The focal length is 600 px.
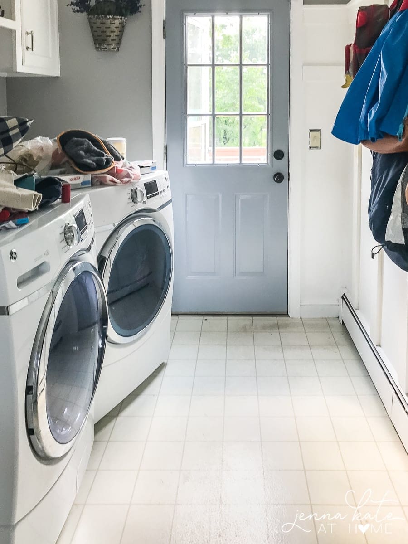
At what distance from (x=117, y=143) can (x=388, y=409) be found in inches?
69.5

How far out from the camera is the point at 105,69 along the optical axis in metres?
3.45

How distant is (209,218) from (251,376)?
115 centimetres

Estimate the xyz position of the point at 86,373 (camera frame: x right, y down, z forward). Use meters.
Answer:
(-0.36, 0.31, 1.81)

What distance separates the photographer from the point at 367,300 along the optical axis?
2.98 m

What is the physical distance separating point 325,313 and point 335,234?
1.62ft

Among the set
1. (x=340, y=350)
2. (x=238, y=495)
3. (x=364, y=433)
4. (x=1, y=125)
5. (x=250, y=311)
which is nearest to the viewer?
(x=1, y=125)

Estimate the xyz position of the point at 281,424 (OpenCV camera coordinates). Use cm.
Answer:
(31, 61, 238)

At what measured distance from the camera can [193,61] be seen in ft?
11.3

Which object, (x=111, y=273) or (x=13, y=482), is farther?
(x=111, y=273)

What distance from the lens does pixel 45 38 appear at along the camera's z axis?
320 cm

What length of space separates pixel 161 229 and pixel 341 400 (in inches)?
42.2

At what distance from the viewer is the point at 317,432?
2.30m

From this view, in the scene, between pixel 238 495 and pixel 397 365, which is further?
pixel 397 365

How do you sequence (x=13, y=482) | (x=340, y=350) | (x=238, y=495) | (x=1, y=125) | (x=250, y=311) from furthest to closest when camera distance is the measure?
1. (x=250, y=311)
2. (x=340, y=350)
3. (x=238, y=495)
4. (x=1, y=125)
5. (x=13, y=482)

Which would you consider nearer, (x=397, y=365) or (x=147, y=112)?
(x=397, y=365)

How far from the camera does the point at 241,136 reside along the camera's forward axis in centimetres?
352

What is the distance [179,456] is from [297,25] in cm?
247

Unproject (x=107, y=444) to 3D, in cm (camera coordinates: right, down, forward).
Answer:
(-36, 65, 225)

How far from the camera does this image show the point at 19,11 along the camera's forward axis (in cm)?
283

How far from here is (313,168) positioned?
353 centimetres

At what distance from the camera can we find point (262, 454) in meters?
2.17

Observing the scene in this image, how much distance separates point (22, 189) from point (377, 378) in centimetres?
175
